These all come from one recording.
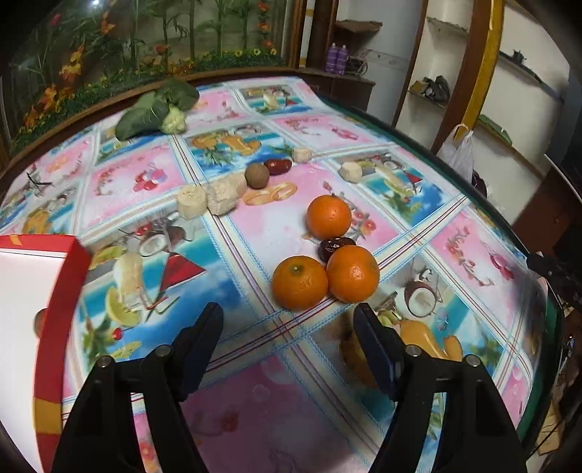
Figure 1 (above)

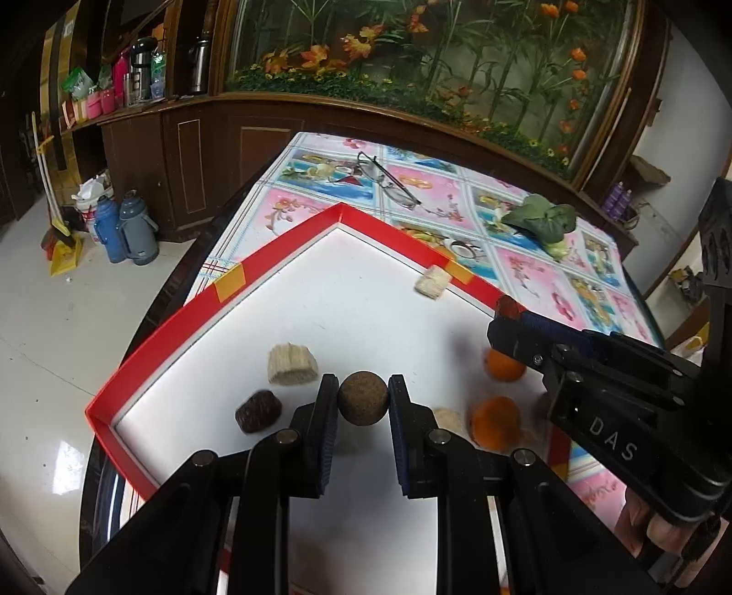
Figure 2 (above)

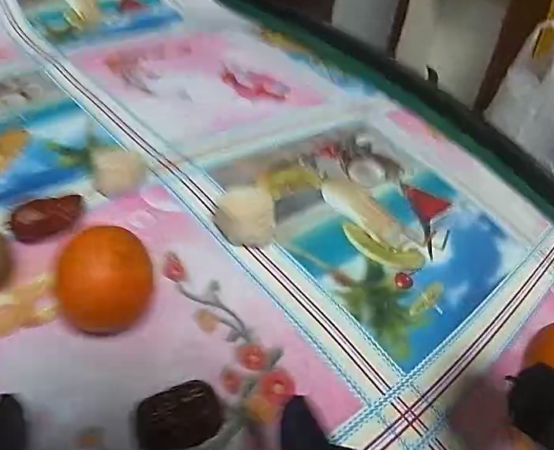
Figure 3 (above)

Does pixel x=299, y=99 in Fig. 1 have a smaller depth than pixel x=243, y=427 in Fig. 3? no
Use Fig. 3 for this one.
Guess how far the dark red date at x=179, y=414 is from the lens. 0.115 m
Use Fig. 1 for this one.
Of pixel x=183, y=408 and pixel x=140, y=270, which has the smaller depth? pixel x=183, y=408
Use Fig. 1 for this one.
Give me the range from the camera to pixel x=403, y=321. 0.125 m
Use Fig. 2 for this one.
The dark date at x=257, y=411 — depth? 0.121 m
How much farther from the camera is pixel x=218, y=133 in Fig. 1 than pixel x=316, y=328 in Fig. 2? 0.089 m
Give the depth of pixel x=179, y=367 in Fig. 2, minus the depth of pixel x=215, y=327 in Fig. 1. 0.040 m
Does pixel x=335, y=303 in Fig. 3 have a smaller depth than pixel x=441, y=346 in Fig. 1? no
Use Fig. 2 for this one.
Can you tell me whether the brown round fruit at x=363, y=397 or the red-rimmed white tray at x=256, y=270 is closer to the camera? the brown round fruit
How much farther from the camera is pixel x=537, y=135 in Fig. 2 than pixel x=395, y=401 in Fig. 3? 0.782 m
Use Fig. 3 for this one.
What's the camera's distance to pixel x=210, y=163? 0.218 m
